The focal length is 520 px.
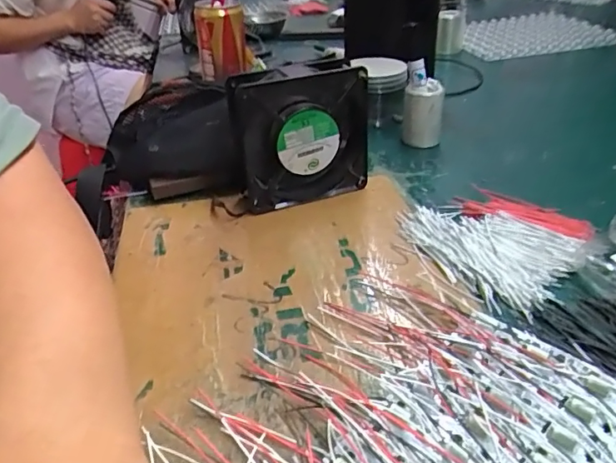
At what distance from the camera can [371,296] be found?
1.217 feet

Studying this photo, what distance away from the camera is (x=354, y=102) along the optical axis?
46.9 centimetres

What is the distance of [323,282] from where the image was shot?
39.2 cm

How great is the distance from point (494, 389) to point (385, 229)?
0.186m

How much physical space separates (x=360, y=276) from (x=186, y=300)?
132mm

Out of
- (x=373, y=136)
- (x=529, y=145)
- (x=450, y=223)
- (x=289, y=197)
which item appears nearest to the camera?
(x=450, y=223)

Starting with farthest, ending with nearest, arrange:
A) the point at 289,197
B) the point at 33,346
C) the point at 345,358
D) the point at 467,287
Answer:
the point at 289,197
the point at 467,287
the point at 345,358
the point at 33,346

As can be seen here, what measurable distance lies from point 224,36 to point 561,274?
45.7 centimetres

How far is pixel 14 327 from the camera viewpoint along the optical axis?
0.209m

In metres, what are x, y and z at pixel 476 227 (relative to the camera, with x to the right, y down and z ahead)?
(0.137, -0.003, 0.418)

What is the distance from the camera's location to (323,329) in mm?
346

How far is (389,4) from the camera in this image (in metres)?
0.852

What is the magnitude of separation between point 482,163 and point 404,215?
0.432 ft

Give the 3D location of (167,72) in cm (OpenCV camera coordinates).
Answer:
(-26.0, -29.3, 95.3)

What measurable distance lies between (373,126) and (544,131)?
0.194m

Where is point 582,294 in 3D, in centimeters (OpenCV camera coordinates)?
(19.1, 4.4, 35.9)

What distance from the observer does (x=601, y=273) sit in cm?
36.1

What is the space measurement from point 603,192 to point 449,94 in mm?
277

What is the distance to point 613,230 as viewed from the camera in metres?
0.382

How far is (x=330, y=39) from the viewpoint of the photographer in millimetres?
969

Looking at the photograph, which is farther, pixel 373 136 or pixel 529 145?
pixel 373 136

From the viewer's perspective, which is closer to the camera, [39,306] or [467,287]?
[39,306]

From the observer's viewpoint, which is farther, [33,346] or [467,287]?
[467,287]
